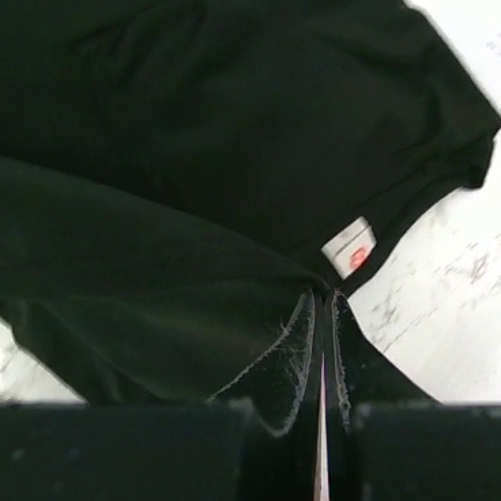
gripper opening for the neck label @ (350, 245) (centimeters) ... 2.3
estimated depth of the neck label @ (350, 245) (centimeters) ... 32.8
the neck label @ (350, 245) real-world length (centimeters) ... 3.2
